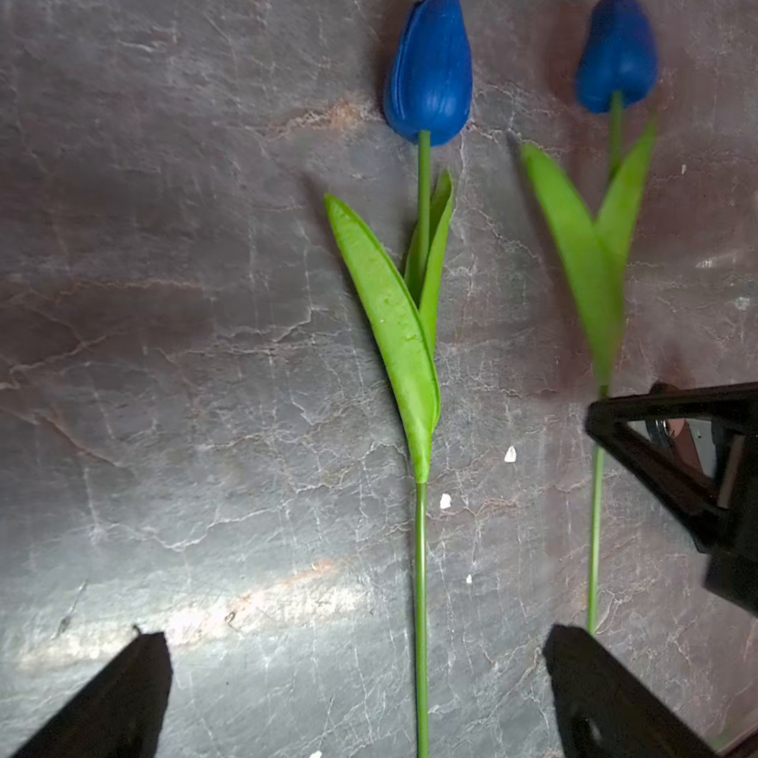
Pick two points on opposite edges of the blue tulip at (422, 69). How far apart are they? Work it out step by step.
Actual size ≈ 3.0 cm
Edge pixels: (391, 69), (471, 69)
Size in the image = 471 − 391 = 80 px
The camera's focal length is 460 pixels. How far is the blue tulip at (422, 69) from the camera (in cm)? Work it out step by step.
Distance = focal length × actual size / size in the image = 460 × 3.0 / 80 = 17.2 cm
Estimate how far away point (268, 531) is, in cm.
17.1
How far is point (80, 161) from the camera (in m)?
0.133
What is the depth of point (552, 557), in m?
0.265
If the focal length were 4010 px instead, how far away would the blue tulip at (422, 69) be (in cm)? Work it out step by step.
Distance = focal length × actual size / size in the image = 4010 × 3.0 / 80 = 150.4 cm
